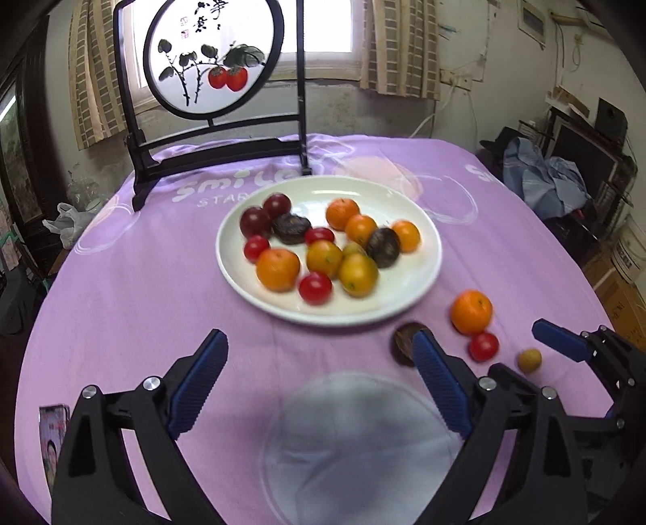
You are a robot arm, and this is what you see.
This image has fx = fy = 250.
[INFO] the red tomato at <315, 288> - width: 3 centimeters
[INFO] range the white plate at <402, 283> to the red tomato at <315, 288>: 10 centimeters
[INFO] depth to the purple cloth: 25 centimeters
